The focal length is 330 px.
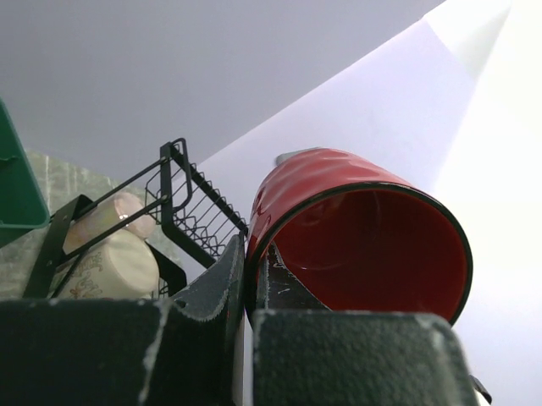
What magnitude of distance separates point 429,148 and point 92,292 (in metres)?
0.767

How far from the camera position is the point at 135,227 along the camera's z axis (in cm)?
50.1

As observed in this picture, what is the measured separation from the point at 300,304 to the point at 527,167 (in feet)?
2.897

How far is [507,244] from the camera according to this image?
0.730 meters

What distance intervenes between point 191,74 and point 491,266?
764mm

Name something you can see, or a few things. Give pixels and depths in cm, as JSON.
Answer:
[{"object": "cream cup", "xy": [114, 266], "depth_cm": 42.2}, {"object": "beige-pink cup", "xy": [108, 216], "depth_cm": 47.9}, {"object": "red cup", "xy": [364, 238], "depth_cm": 18.6}]

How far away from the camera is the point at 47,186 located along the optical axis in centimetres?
58.9

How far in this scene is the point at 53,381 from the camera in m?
0.029

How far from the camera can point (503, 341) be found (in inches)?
27.70

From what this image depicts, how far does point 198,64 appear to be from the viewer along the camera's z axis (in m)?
0.638

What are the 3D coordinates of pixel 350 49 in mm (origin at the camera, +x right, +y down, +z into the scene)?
(203, -394, 832)

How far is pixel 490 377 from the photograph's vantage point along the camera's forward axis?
701 millimetres

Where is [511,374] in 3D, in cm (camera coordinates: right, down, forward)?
(50.7, 35.6, 68.9)

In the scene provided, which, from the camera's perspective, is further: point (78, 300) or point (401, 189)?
point (401, 189)

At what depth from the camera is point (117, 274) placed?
0.420 metres

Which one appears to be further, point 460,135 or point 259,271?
point 460,135

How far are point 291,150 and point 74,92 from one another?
1.698ft

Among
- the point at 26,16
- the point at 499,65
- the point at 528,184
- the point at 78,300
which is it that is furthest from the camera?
the point at 499,65
